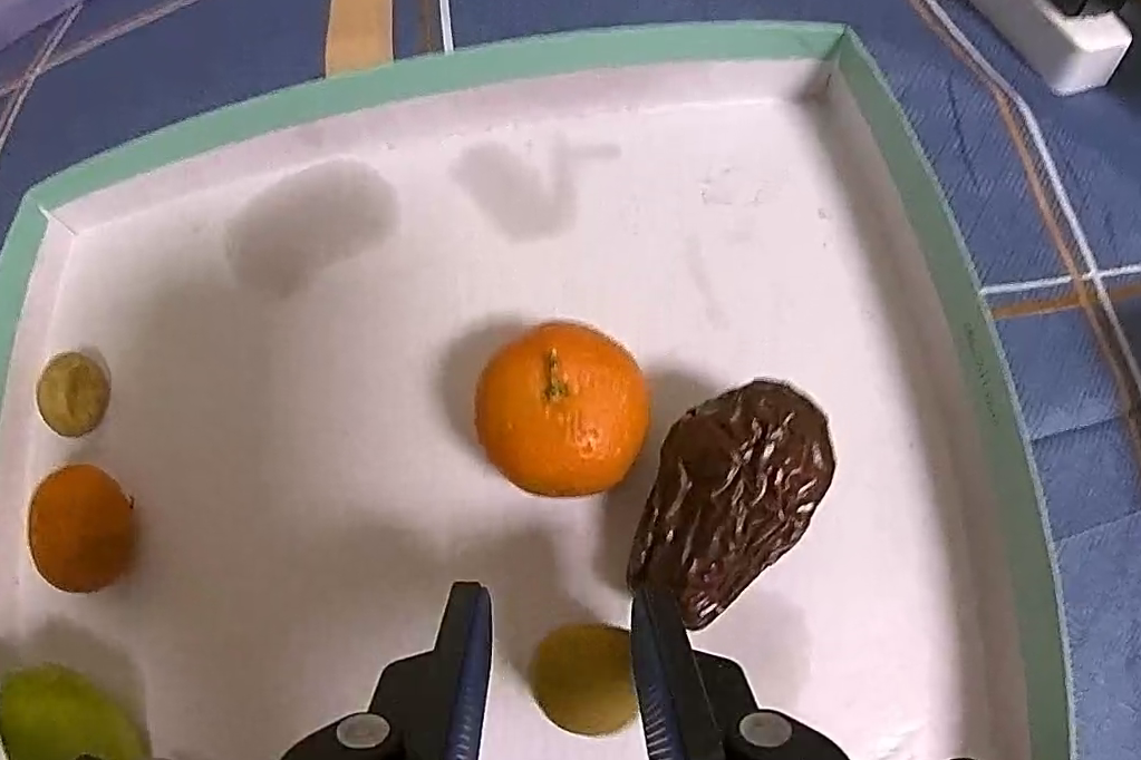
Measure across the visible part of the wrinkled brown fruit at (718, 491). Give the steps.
Real span ≈ 3.4 cm
Edge pixels: (661, 450), (792, 545)
Span in the image = √((792 − 661)² + (545 − 450)²) = 162 px
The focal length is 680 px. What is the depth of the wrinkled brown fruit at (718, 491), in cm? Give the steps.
Depth = focal length × real span ÷ span in the image = 680 × 3.4 ÷ 162 = 14.3 cm
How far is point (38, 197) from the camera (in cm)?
18.9
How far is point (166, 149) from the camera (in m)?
0.191
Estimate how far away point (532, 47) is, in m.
0.180
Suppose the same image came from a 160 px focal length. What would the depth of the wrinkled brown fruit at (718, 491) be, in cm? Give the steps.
Depth = focal length × real span ÷ span in the image = 160 × 3.4 ÷ 162 = 3.4 cm
